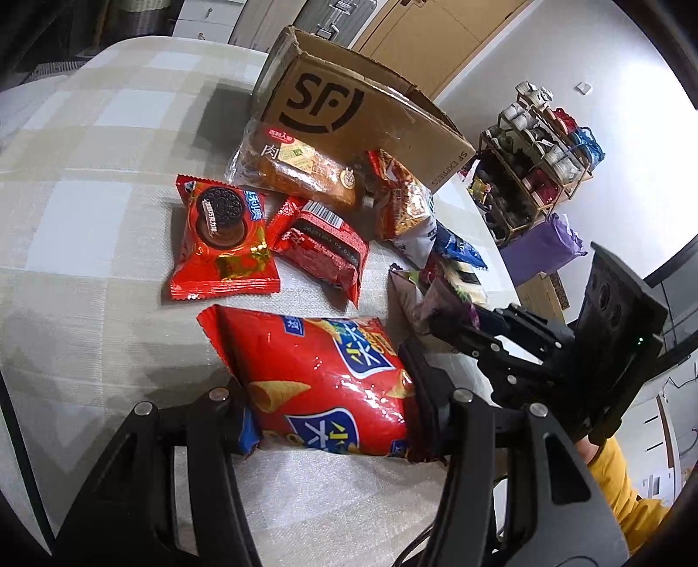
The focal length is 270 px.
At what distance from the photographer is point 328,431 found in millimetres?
71

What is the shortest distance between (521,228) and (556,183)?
0.420 m

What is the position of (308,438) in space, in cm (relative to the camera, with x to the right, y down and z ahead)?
(-1.2, 5.0, 7.1)

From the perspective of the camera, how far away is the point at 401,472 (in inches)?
5.34

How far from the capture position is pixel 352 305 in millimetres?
181

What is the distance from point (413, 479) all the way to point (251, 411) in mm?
134

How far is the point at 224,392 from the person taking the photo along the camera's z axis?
0.077 m

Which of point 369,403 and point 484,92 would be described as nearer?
point 369,403

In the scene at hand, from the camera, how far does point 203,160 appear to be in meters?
0.176

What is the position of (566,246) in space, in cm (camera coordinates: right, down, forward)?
(131.1, -17.3, 118.0)

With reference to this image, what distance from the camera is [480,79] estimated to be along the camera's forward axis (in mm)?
1980

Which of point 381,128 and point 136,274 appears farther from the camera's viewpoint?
point 381,128

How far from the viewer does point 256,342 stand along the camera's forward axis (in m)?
0.078

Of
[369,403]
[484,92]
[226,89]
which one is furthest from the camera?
[484,92]

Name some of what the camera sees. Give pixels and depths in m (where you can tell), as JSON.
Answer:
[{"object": "table", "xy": [65, 217]}, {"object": "red chip bag", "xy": [323, 374], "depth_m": 0.077}]

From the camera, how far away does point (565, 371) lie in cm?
12.4

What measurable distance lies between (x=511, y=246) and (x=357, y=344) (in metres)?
1.794

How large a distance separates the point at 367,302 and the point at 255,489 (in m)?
0.142
